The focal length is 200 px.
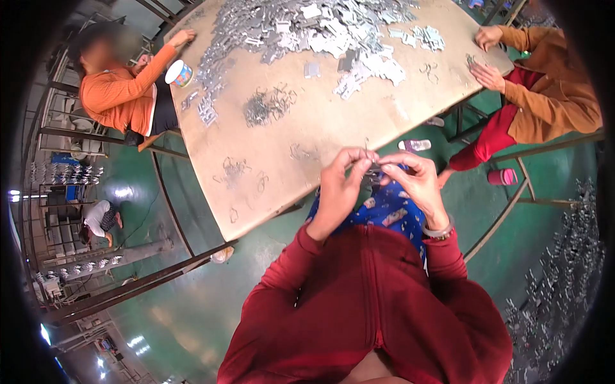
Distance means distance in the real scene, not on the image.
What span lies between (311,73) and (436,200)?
0.422m

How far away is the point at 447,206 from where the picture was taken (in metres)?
1.084

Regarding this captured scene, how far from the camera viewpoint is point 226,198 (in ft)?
1.618

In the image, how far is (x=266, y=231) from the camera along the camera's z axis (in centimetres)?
128.7

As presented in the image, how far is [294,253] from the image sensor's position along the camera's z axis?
1.071 feet

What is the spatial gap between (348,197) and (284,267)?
16.9 cm

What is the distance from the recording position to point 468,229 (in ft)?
3.515

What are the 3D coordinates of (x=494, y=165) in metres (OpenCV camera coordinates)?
(1.337, -0.225, 0.959)

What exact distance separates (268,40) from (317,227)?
56.7cm

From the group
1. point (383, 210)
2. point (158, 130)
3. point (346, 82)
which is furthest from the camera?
point (158, 130)

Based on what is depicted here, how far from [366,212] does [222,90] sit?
1.855 feet

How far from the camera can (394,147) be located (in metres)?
1.138

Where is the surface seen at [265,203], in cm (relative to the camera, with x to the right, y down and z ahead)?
(-11.3, 2.0, 47.1)

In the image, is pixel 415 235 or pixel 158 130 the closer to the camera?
pixel 415 235

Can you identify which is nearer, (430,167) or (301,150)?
(430,167)

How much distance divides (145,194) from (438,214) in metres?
2.377

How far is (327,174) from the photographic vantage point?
0.272 meters

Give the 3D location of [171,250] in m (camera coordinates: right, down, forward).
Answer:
(-1.336, 0.519, 1.464)

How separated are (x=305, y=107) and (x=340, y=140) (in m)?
0.124

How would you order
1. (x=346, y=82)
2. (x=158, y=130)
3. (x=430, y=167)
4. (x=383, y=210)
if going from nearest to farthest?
(x=430, y=167), (x=346, y=82), (x=383, y=210), (x=158, y=130)

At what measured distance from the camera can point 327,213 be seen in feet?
0.933

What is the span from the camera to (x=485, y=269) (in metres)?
1.079
